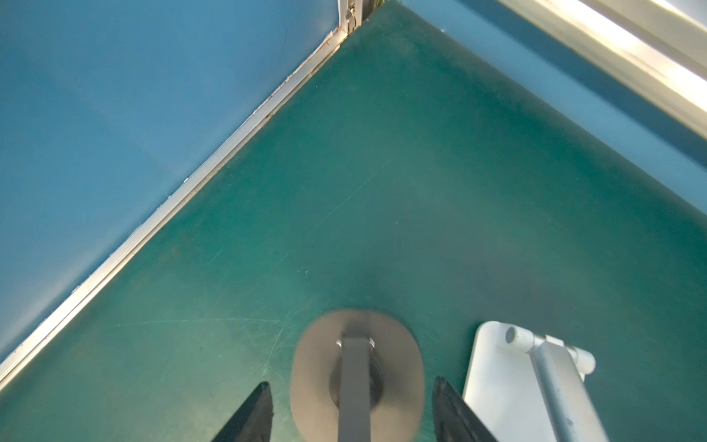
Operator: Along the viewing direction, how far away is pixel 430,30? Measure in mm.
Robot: About 236 mm
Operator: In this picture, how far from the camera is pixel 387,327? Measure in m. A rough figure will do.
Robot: About 0.16 m
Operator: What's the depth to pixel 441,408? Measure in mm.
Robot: About 76 mm
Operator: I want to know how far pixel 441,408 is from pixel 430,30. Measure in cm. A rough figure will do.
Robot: About 26 cm
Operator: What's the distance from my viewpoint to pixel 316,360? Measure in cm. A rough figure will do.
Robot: About 15 cm
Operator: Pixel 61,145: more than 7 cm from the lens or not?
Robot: Yes
